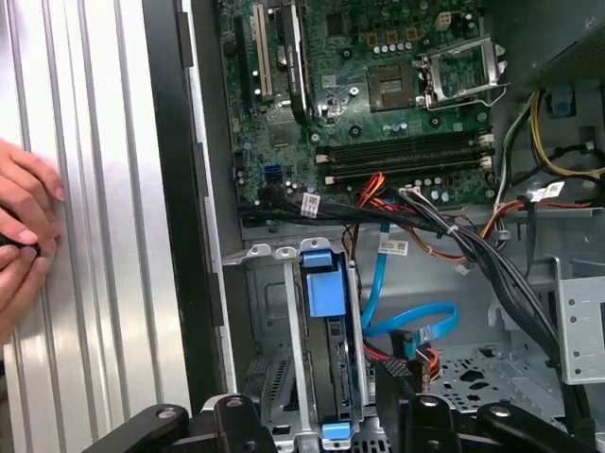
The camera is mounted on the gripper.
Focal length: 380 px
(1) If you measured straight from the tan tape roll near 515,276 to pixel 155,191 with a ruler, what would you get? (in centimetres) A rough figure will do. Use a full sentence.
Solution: I don't see the tan tape roll anywhere in the frame.
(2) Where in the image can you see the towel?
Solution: I can't find the towel in this picture.
